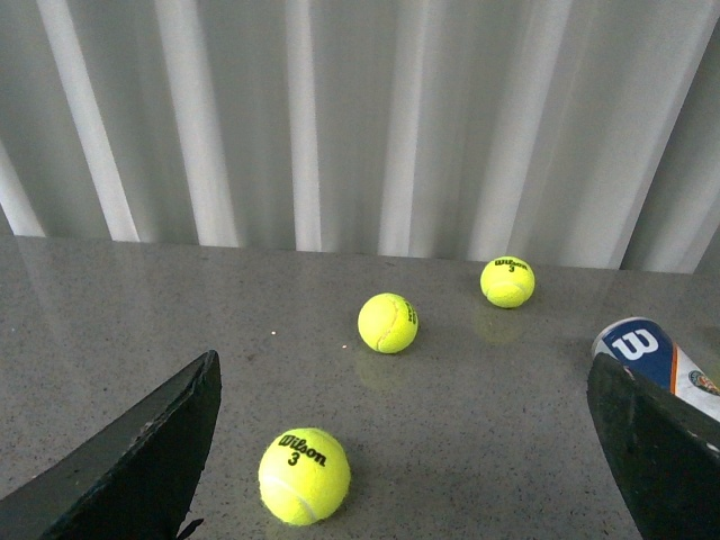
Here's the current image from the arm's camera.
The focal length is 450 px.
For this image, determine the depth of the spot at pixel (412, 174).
Around 634 mm.

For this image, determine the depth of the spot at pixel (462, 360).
Around 511 mm.

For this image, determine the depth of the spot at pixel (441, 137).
Around 618 mm.

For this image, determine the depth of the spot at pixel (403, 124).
Around 604 mm.

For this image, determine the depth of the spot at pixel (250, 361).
Around 488 mm.

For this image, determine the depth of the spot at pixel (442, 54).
Around 554 mm.

